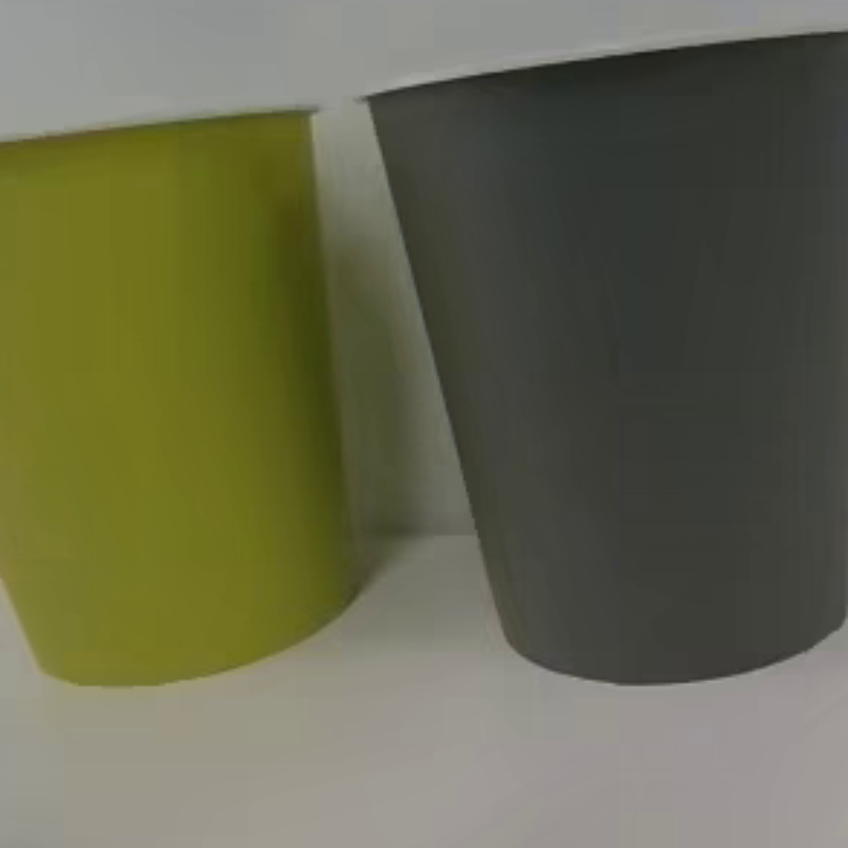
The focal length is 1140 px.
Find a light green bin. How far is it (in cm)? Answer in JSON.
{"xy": [137, 389], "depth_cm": 44.9}
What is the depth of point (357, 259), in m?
0.59
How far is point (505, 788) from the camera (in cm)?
38.7
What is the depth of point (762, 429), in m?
0.40
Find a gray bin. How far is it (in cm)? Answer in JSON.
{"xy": [646, 337], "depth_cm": 38.4}
